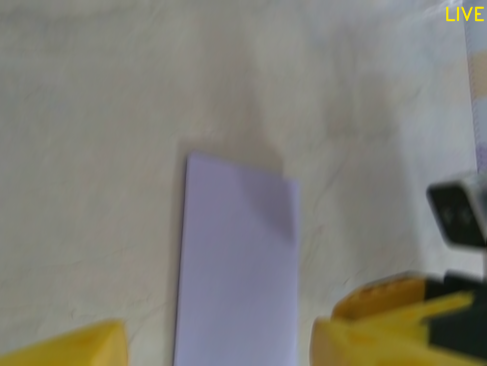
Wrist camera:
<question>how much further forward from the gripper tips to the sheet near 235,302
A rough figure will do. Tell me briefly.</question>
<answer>Roughly 4 in.</answer>
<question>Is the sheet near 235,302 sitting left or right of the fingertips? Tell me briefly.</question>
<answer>right</answer>
